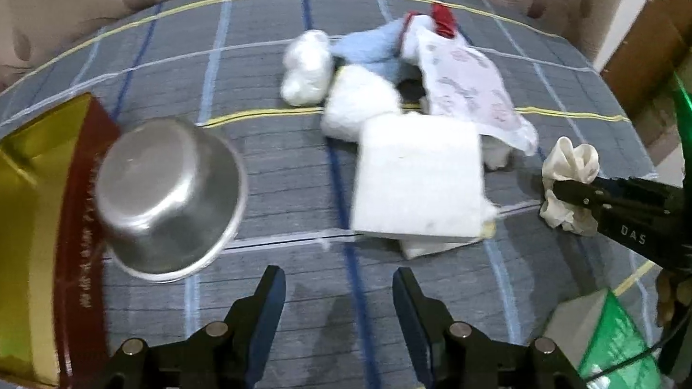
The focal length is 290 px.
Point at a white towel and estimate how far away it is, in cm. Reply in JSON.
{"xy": [357, 103], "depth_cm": 18.3}
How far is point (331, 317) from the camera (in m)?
0.158
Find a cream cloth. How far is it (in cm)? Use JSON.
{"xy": [570, 163], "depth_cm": 18.0}
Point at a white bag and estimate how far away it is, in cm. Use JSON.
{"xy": [307, 67], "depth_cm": 21.5}
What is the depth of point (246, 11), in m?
0.298
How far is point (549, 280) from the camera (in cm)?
17.5
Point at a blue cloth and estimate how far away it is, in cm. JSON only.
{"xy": [371, 48], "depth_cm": 22.0}
